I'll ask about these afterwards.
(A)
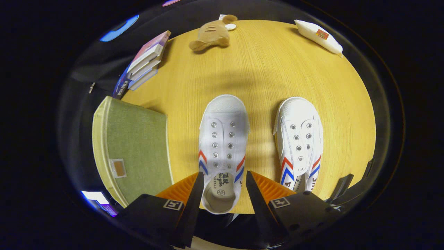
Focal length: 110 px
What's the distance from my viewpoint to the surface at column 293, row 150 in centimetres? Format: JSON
{"answer_cm": 14.1}
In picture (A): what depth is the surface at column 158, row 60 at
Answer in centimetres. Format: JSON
{"answer_cm": 27.1}
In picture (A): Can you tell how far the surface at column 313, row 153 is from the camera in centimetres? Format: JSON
{"answer_cm": 13.1}
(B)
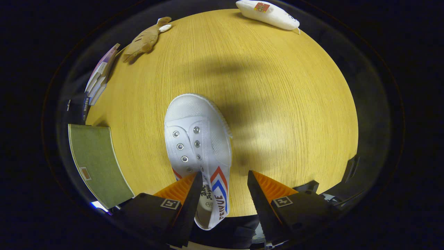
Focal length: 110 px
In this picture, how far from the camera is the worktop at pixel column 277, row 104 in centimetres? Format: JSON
{"answer_cm": 15.2}
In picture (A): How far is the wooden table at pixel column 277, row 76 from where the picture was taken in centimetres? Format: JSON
{"answer_cm": 20.0}
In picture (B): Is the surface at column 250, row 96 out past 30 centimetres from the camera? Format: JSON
{"answer": false}
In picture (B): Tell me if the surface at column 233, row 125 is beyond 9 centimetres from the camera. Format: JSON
{"answer": true}
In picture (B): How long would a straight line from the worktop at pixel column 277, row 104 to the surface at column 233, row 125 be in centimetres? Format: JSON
{"answer_cm": 7.5}
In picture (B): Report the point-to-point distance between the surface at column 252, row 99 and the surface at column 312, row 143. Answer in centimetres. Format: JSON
{"answer_cm": 13.2}
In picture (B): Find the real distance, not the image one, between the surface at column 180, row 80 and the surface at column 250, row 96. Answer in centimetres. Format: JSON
{"answer_cm": 12.5}
